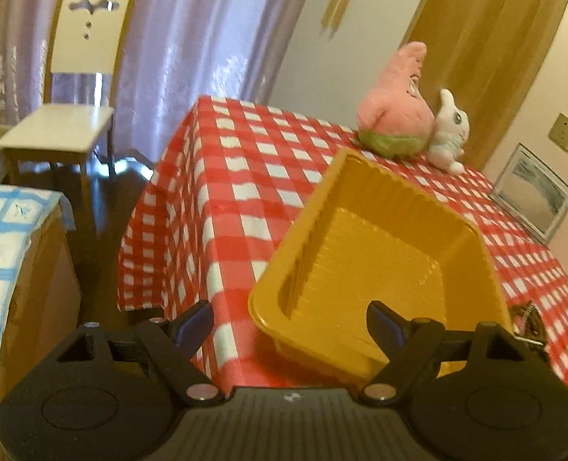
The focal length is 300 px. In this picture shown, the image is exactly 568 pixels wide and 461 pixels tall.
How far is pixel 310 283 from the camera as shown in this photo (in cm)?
26.0

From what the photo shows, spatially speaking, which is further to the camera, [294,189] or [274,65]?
[274,65]

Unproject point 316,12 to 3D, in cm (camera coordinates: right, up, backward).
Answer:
(11.5, 80.0, -89.9)

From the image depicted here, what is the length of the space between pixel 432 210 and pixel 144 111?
1363 millimetres

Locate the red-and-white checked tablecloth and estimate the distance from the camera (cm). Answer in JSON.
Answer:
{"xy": [235, 202], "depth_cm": 30.1}

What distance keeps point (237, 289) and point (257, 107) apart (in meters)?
0.410

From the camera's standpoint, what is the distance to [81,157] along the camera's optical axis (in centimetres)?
83.5

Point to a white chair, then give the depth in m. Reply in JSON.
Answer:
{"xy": [72, 96], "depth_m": 1.038}

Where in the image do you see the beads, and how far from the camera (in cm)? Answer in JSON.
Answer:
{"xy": [521, 323], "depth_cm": 32.3}

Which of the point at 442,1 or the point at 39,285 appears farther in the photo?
the point at 39,285

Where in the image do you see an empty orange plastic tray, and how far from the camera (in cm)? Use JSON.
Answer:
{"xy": [381, 258], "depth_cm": 31.9}

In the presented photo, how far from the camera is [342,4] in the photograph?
0.714 meters

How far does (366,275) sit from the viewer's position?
29.1 cm

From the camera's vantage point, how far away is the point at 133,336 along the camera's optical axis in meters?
0.085

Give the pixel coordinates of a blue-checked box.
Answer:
[3, 258]

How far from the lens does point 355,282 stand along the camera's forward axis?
0.279 m

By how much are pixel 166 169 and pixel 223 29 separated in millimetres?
934

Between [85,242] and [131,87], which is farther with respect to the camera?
[131,87]

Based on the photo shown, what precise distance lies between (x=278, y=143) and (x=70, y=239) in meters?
1.059

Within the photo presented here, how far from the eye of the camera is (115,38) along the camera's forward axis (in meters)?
0.895

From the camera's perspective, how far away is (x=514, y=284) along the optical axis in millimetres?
393

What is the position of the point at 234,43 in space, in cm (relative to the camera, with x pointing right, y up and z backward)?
(-22.5, 83.0, -115.2)
